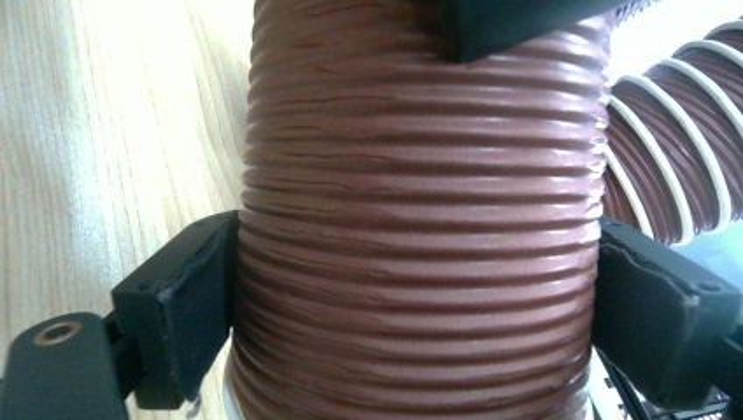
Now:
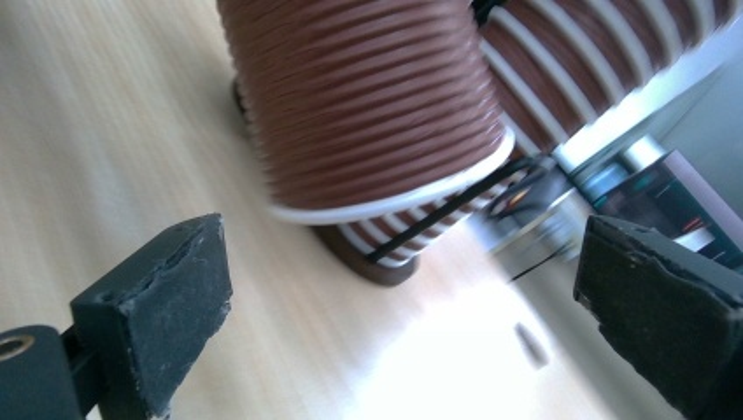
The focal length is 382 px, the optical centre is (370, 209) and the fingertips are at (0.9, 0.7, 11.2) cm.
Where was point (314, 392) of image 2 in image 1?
out of view
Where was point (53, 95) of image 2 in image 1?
[62, 81]
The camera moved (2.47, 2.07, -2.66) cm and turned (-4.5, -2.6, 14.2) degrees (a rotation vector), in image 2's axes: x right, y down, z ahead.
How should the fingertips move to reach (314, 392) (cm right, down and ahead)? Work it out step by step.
In image 1: out of view, so can't triangulate
Depth ≈ 16.2 cm
Right of the camera = (x - centre x) * depth / focal length = (314 - 370) * 16.2 / 382 = -2.4 cm
Down from the camera = (y - centre y) * depth / focal length = (392 - 209) * 16.2 / 382 = 7.8 cm
From the fingertips = (right, down, depth) - fingertips = (-2.4, 7.8, 16.2) - (0.9, 0.7, 11.2) = (-3.3, 7.1, 5.0) cm
If I closed now, would that point be between the fingertips? no
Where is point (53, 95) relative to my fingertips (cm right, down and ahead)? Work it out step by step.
In image 1: (62, 81)
Lens distortion: small
With the camera's turn undone = (62, 81) rotated by (4.5, 2.6, -14.2) degrees = (58, 130)
Shift in y = 130 - 95 = 35 px
Pixels from centre = 130 - 209 = -79 px
Depth = (focal length * move down - pixels from centre * move ahead) / shift = (382 * 2.07 - (-79) * (-2.66)) / 35 = (790.74 - 210.14) / 35 = 580.6 / 35 = 16.6 cm
Right of the camera = (x - centre x) * depth / focal length = (53 - 370) * 16.6 / 382 = -13.8 cm
Down from the camera = (y - centre y) * depth / focal length = (95 - 209) * 16.6 / 382 = -5.0 cm
From the fingertips = (right, down, depth) - fingertips = (-13.8, -5.0, 16.6) - (0.9, 0.7, 11.2) = (-14.7, -5.7, 5.4) cm
If I closed now, would that point be between the fingertips? no
